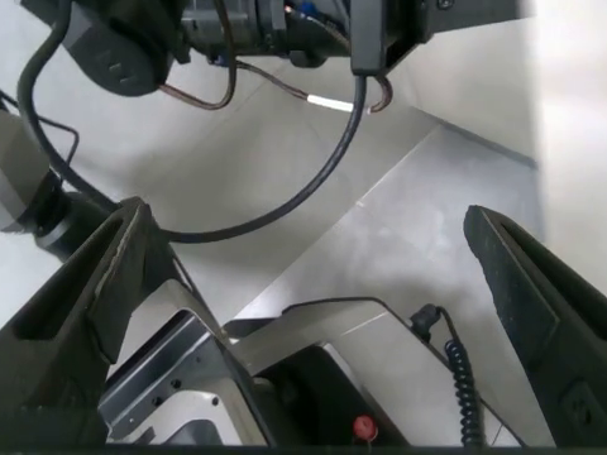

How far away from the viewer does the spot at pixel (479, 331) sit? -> approximately 716 mm
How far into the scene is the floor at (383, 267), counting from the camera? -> approximately 875 mm
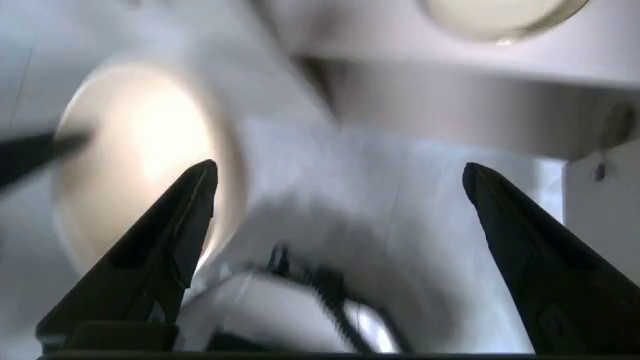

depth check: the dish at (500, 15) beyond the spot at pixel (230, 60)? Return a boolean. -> false
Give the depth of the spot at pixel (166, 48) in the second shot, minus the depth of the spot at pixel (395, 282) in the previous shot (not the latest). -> -468 mm
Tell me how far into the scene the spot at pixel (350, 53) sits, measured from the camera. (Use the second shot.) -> approximately 352 mm
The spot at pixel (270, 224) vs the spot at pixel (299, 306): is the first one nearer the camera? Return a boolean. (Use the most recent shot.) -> false
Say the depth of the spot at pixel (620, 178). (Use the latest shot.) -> approximately 374 mm
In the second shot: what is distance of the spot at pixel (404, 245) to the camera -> approximately 696 mm
